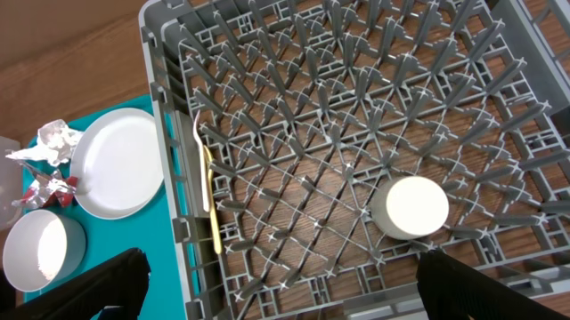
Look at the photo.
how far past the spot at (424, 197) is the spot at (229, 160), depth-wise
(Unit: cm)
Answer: 16
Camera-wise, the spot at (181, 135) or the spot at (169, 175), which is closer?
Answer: spot at (169, 175)
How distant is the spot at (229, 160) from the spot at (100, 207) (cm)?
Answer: 24
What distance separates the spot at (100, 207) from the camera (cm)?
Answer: 48
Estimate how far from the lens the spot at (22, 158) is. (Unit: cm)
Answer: 49
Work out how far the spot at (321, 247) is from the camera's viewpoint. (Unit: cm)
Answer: 39
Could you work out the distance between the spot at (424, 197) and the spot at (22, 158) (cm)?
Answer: 62
